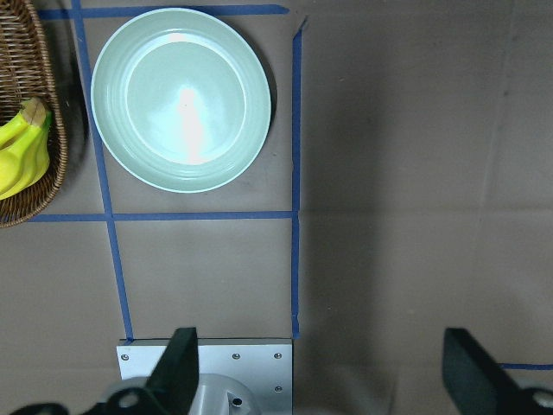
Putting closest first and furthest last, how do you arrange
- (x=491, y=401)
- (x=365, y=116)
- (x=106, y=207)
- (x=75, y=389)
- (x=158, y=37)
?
(x=491, y=401)
(x=158, y=37)
(x=365, y=116)
(x=106, y=207)
(x=75, y=389)

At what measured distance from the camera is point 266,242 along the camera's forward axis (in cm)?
52.7

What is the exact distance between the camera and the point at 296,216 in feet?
1.69

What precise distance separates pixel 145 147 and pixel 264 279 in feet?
0.75

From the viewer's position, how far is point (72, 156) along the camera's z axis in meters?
0.49

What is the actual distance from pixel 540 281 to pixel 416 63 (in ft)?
1.14

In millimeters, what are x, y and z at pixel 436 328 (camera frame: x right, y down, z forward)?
(225, 170, 572)

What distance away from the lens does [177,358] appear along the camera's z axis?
124 millimetres

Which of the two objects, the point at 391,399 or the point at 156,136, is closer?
the point at 156,136

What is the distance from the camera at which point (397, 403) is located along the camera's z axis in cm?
61.5

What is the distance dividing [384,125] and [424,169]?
3.04 inches

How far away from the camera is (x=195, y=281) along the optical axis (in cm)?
54.4

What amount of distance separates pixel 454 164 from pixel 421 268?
0.475 ft

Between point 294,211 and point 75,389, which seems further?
point 75,389

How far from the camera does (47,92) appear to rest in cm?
42.5

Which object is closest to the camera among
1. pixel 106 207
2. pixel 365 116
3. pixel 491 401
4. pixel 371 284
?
pixel 491 401

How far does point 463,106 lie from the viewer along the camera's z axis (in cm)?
47.4

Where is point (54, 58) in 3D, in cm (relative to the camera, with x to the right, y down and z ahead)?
(-25.4, -17.0, 45.3)

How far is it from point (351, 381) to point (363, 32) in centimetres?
48.1

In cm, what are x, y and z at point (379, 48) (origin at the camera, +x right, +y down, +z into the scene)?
(11.4, -18.1, 45.2)

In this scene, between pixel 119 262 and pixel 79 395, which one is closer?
pixel 119 262

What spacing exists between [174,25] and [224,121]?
0.11m

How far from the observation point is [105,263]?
53.4cm
